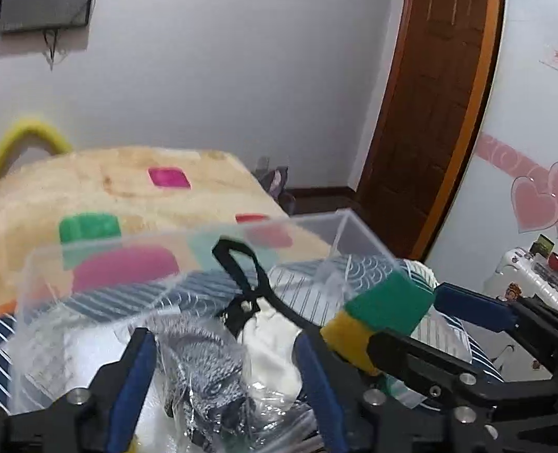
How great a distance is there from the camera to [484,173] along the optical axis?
1080mm

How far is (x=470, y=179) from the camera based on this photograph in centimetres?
113.8

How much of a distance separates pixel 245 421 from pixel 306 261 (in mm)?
185

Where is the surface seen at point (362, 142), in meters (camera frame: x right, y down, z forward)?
(0.642, -0.638, 2.316)

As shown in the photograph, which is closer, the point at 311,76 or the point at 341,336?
the point at 341,336

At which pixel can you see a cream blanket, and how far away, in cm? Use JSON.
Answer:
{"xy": [124, 199], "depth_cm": 55.8}

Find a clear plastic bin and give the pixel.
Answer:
[175, 250]

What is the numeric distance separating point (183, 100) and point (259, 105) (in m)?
0.45

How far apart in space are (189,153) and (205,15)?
2.944 feet

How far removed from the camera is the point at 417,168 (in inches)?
76.79

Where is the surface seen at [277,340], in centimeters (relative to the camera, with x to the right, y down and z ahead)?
(0.0, 7.3, 19.6)

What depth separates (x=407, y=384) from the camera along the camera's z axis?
0.349ft

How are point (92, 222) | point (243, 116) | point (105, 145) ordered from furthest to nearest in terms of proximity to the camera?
point (243, 116), point (105, 145), point (92, 222)

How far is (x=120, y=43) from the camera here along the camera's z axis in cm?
110.4

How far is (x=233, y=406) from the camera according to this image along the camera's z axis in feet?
0.40

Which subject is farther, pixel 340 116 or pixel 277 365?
pixel 340 116

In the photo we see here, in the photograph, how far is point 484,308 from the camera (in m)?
0.16

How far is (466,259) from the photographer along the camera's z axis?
117.0cm
